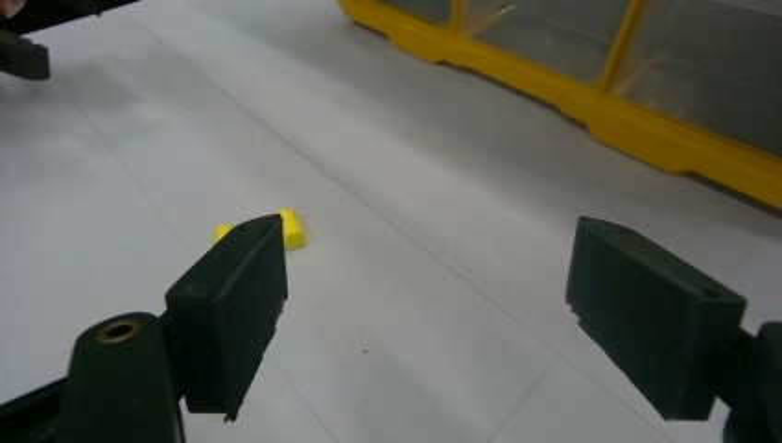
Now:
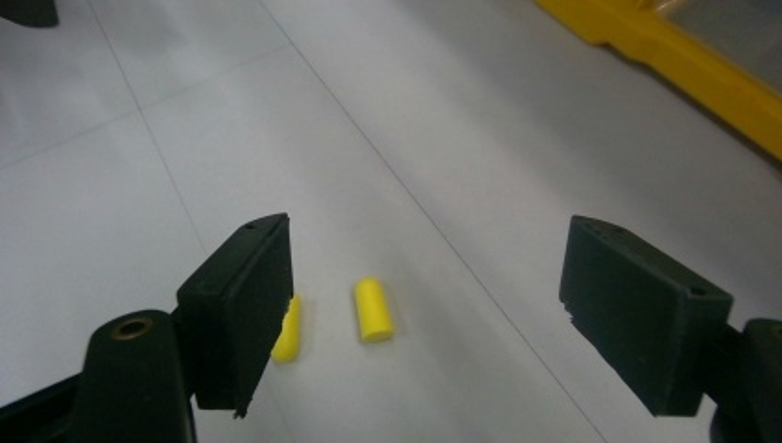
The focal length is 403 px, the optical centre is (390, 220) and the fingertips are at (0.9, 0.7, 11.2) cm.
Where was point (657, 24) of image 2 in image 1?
[465, 41]
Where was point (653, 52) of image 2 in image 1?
[468, 58]
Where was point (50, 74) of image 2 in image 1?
[33, 132]
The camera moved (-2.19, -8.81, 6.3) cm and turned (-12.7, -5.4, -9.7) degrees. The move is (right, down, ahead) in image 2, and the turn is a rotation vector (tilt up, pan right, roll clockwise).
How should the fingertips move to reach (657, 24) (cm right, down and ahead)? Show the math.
In image 1: (465, 41)
Lens distortion: small
Without the rotation = (465, 41) rotated by (12.7, 5.4, 9.7) degrees = (561, -64)
Disparity in x = 561 - 657 = -96 px
Pixels from centre = 561 - 390 = 171 px
Depth = (focal length × move right - pixels from centre × move ahead) / disparity = (403 × (-2.19) - 171 × 6.3) / (-96) = (-882.57 - 1077.3) / (-96) = -1959.87 / (-96) = 20.4 cm
Right of the camera ≈ 13.7 cm
Down from the camera ≈ -10.1 cm
Offset = (right, down, depth) - fingertips = (13.7, -10.1, 20.4) - (0.9, 0.7, 11.2) = (12.8, -10.8, 9.2) cm
If I closed now, would that point be between the fingertips? no
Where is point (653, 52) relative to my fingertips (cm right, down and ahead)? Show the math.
In image 1: (468, 58)
Lens distortion: small
Without the rotation = (468, 58) rotated by (12.7, 5.4, 9.7) degrees = (560, -42)
Disparity in y = -42 - 52 = -94 px
Pixels from centre = -42 - 220 = -262 px
Depth = (focal length × move down - pixels from centre × move ahead) / disparity = (403 × (-8.81) - (-262) × 6.3) / (-94) = (-3550.43 - (-1650.6)) / (-94) = -1899.83 / (-94) = 20.2 cm
Right of the camera ≈ 13.4 cm
Down from the camera ≈ -8.6 cm
Offset = (right, down, depth) - fingertips = (13.4, -8.6, 20.2) - (0.9, 0.7, 11.2) = (12.5, -9.3, 9.0) cm
If I closed now, would that point be between the fingertips? no
